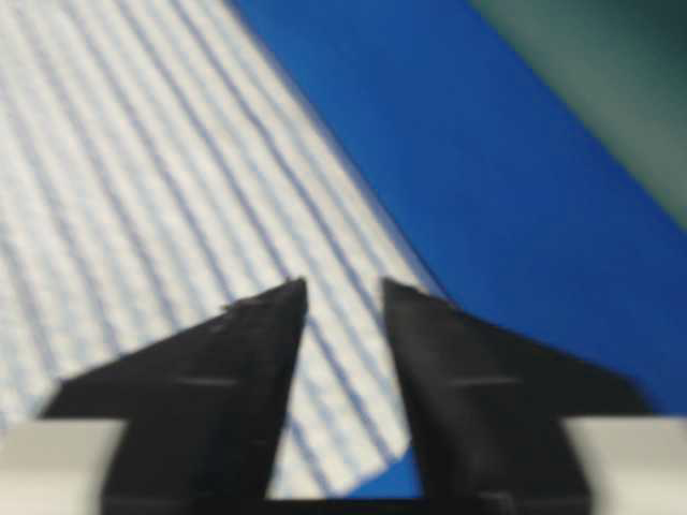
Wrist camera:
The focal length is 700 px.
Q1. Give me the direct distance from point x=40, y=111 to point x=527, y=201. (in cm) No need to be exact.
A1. 25 cm

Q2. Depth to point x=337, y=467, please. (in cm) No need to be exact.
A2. 27 cm

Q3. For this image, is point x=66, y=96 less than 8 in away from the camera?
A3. No

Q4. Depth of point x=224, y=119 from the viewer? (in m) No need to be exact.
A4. 0.35 m

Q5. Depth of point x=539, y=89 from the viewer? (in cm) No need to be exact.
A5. 36 cm

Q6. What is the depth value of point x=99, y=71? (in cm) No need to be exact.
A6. 37 cm

